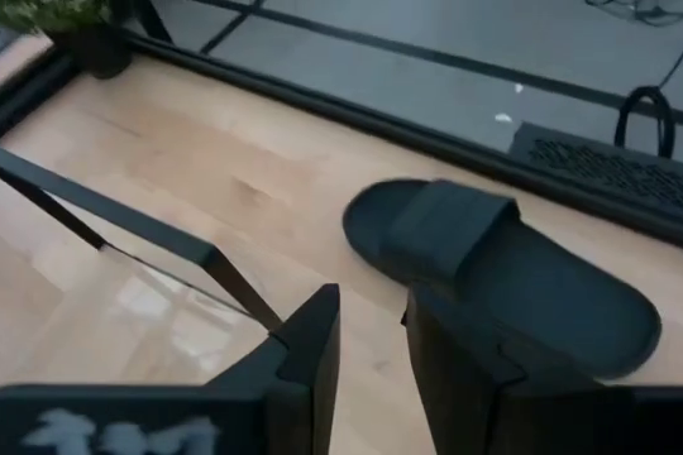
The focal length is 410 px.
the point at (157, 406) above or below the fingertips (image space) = below
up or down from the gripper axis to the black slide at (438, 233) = down
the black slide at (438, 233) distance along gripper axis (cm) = 18.7
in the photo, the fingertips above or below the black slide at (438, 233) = below
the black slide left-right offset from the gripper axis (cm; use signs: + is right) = +6.8
